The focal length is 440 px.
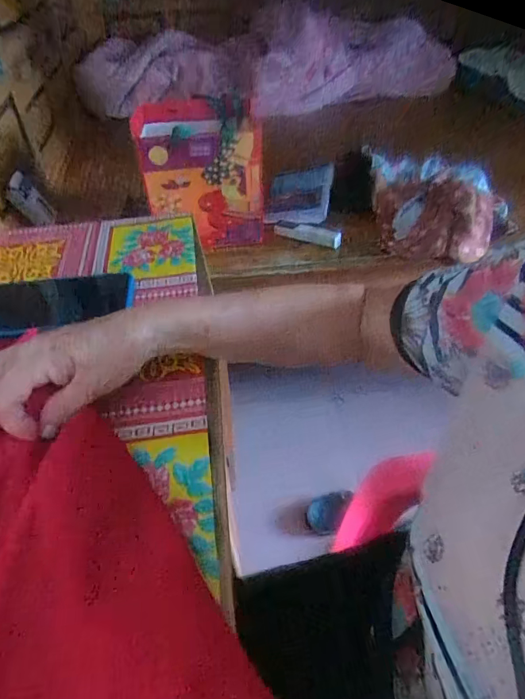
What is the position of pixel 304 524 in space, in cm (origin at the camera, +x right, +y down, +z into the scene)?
(10.0, 41.7, 104.5)

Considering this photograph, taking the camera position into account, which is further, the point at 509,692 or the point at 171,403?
the point at 171,403

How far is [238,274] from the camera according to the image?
0.922m

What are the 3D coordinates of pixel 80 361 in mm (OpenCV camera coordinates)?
(-128, 9, 308)

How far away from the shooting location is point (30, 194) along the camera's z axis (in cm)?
97.9

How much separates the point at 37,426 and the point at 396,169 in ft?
3.377

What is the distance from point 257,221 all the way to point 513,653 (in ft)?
2.857

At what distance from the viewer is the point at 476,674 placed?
24.6cm

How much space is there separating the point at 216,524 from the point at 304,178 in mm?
1033

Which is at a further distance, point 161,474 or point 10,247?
point 10,247

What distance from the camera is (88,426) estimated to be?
323 mm

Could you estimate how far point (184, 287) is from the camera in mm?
456

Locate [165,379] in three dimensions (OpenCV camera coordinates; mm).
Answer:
(-80, 25, 365)

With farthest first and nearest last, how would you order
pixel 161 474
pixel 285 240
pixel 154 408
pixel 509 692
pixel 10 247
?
pixel 285 240
pixel 10 247
pixel 154 408
pixel 161 474
pixel 509 692

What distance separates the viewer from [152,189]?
89.0cm

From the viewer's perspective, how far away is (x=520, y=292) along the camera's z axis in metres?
0.262

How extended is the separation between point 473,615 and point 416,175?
1062 millimetres

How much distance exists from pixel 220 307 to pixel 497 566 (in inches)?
10.07

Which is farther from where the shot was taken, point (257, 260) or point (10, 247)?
point (257, 260)

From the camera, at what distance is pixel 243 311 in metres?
0.366

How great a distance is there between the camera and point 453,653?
10.36 inches

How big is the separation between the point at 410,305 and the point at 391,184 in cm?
81.0

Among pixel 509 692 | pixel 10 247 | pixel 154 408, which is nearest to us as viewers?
pixel 509 692
